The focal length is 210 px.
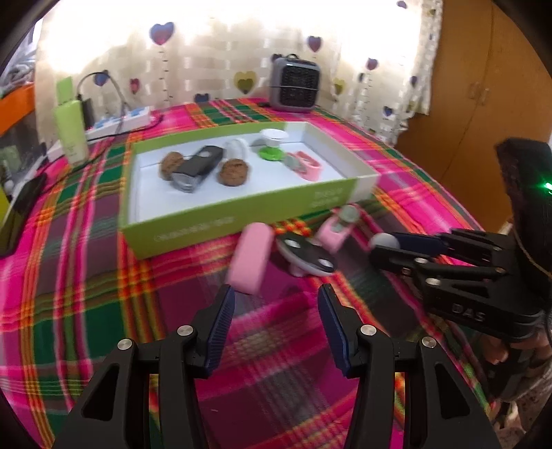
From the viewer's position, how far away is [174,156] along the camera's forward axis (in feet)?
0.621

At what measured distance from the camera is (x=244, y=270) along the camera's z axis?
123 millimetres

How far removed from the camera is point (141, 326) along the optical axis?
10.6 centimetres

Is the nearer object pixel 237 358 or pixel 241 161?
pixel 237 358

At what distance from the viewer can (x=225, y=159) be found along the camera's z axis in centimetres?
23.7

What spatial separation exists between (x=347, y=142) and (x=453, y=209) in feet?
0.727

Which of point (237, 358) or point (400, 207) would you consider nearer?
point (237, 358)

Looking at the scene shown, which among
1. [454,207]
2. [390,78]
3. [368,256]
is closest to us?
[368,256]

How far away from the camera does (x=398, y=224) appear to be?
0.205m

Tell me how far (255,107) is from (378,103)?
642 mm

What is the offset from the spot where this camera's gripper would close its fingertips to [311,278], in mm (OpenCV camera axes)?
(26, -3, 19)

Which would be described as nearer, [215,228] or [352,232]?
[215,228]

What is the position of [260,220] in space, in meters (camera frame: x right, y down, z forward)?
(-0.012, -0.011, 0.169)

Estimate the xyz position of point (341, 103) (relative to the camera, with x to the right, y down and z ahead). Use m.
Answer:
(0.242, -0.481, 0.644)

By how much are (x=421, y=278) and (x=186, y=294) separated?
151 millimetres

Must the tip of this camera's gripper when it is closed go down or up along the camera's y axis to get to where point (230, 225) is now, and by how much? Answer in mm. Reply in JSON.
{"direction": "up", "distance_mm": 42}

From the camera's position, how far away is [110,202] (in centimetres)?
17.2

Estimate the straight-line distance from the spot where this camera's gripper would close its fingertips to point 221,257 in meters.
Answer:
0.048

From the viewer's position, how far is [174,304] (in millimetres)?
121

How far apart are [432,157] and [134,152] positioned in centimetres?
112.3

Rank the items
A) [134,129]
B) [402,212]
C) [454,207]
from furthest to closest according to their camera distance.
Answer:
1. [134,129]
2. [454,207]
3. [402,212]

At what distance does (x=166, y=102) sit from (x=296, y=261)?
1.779ft

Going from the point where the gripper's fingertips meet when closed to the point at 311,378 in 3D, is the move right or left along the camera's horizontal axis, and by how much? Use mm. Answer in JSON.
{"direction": "right", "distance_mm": 21}

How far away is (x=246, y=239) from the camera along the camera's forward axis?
13.8cm

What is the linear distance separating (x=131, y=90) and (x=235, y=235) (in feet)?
1.694

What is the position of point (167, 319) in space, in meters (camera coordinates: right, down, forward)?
(-0.068, 0.053, 0.114)

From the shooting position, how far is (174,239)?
139 mm
